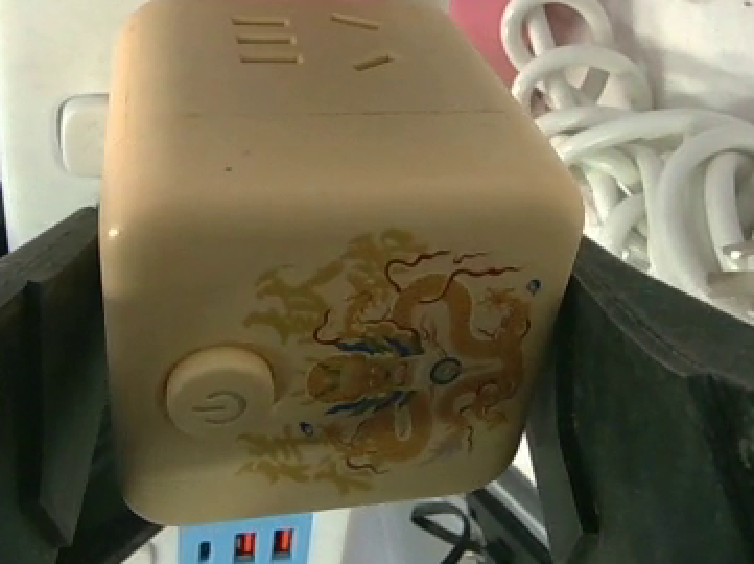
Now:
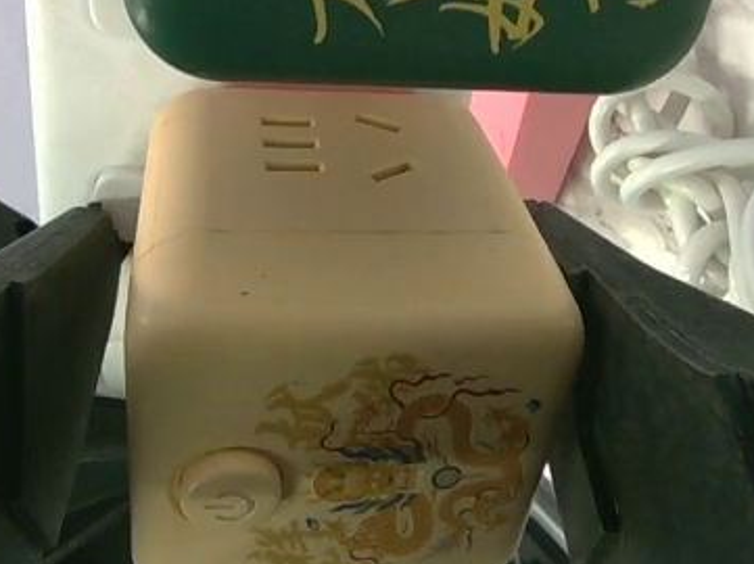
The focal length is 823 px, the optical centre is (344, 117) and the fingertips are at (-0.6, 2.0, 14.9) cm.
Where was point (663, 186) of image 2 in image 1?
[583, 162]
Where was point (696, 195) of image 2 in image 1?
[615, 169]
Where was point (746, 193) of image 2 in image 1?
[662, 163]
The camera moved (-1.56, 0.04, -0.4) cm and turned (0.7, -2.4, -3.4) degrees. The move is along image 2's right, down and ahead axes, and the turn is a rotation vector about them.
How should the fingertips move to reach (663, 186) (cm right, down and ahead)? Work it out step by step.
Match in image 1: (583, 162)
Lens distortion: small
With the camera's turn undone = (583, 162) rotated by (-0.7, 2.4, 3.4) degrees = (618, 188)
Parallax in x = 618 - 663 = -45 px
Pixels from centre = 618 - 344 = 274 px
Depth = (focal length × move right - pixels from centre × move ahead) / parallax = (823 × (-1.56) - 274 × (-0.4)) / (-45) = (-1283.88 - (-109.6)) / (-45) = -1174.28 / (-45) = 26.1 cm
Right of the camera = (x - centre x) × depth / focal length = (663 - 344) × 26.1 / 823 = 10.1 cm
Down from the camera = (y - centre y) × depth / focal length = (186 - 117) × 26.1 / 823 = 2.2 cm
From the fingertips = (right, down, depth) - fingertips = (10.1, 2.2, 26.1) - (-0.6, 2.0, 14.9) = (10.7, 0.2, 11.2) cm
Would closing now pinch that exact spot? no
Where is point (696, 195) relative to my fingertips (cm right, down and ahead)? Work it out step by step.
Match in image 1: (615, 169)
Lens distortion: small
With the camera's turn undone = (615, 169) rotated by (-0.7, 2.4, 3.4) degrees = (650, 197)
Parallax in x = 650 - 696 = -46 px
Pixels from centre = 650 - 344 = 306 px
Depth = (focal length × move right - pixels from centre × move ahead) / parallax = (823 × (-1.56) - 306 × (-0.4)) / (-46) = (-1283.88 - (-122.4)) / (-46) = -1161.48 / (-46) = 25.2 cm
Right of the camera = (x - centre x) × depth / focal length = (696 - 344) × 25.2 / 823 = 10.8 cm
Down from the camera = (y - centre y) × depth / focal length = (195 - 117) × 25.2 / 823 = 2.4 cm
From the fingertips = (right, down, depth) - fingertips = (10.8, 2.4, 25.2) - (-0.6, 2.0, 14.9) = (11.4, 0.4, 10.3) cm
Would closing now pinch that exact spot? no
